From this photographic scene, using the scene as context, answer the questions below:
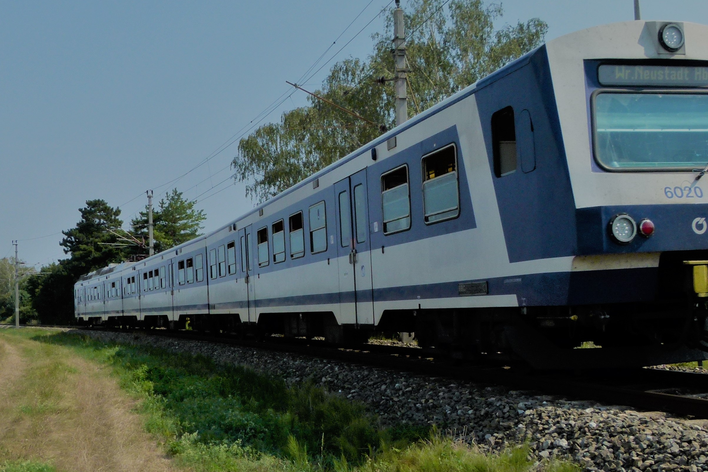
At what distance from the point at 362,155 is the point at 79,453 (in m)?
5.79

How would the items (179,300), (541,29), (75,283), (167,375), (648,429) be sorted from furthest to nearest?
(75,283) > (541,29) > (179,300) > (167,375) > (648,429)

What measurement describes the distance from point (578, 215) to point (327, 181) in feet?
20.9

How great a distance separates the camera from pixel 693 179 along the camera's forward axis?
6880 millimetres

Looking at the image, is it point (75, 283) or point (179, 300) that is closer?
point (179, 300)

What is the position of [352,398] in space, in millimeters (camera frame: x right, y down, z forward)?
(-35, 2052, 9304)

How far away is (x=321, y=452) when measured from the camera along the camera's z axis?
6964mm

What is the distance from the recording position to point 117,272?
3517 cm

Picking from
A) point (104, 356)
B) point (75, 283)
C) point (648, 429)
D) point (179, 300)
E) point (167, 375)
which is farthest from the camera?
point (75, 283)

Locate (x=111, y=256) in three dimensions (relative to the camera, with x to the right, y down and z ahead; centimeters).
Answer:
(-2077, 177, 6185)

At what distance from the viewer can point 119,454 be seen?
7.52 m

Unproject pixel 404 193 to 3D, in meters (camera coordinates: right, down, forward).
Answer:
(0.62, -0.54, 9.66)

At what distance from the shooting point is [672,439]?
5.24 m

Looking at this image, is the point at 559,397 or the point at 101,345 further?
the point at 101,345

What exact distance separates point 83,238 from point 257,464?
63181 millimetres

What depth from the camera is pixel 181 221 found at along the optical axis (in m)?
59.9

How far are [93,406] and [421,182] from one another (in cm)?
625

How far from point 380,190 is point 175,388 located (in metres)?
4.58

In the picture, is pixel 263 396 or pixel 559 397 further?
pixel 263 396

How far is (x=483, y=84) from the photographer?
312 inches

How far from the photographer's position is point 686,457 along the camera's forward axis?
497 centimetres

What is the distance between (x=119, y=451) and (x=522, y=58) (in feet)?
19.0

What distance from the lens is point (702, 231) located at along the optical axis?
22.4 feet
